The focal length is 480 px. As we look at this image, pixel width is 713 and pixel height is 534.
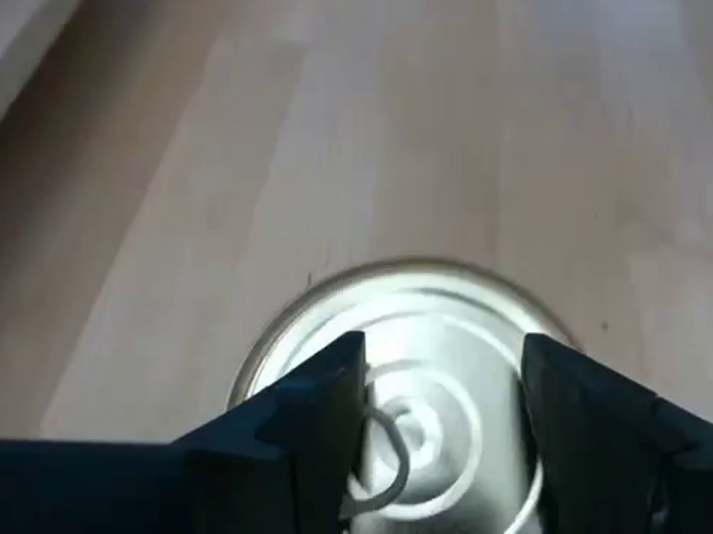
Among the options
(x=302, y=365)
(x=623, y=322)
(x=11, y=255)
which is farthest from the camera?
(x=11, y=255)

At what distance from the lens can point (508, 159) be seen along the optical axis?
0.638 feet

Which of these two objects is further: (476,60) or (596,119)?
(476,60)

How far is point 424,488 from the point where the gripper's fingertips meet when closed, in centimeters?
4.5

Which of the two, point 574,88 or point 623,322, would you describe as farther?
point 574,88

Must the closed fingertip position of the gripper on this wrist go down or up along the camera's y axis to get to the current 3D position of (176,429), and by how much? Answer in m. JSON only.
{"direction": "down", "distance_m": 0.030}

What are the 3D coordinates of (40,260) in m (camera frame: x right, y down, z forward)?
(-0.118, -0.002, 0.191)

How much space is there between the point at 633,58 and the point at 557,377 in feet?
0.670

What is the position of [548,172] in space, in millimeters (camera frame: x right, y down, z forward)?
(78, -38, 189)

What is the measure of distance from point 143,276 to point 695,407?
192mm

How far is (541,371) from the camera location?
91 mm

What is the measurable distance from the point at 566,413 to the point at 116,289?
0.159 meters

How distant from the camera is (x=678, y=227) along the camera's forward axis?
17.0cm

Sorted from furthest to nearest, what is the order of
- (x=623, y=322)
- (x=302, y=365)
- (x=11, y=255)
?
(x=11, y=255) → (x=623, y=322) → (x=302, y=365)

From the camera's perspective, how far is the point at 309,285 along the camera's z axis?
6.81 inches

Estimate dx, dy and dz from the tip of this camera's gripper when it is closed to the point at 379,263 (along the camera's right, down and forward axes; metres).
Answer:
(-0.012, -0.021, 0.066)

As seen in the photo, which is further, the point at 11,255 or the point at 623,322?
the point at 11,255

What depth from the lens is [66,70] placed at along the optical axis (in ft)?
0.807

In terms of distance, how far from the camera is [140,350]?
0.168 meters

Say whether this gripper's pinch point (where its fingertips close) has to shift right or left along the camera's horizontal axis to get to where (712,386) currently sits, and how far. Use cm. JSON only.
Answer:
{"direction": "right", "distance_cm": 9.2}

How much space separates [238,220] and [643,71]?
7.68 inches

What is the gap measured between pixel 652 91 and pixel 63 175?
10.23 inches

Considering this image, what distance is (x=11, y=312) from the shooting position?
18.0cm

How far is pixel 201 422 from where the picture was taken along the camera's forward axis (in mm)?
153

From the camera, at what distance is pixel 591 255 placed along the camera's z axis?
0.552 feet

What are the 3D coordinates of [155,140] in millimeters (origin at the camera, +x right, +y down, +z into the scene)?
(-87, -55, 217)

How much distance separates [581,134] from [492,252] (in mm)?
73
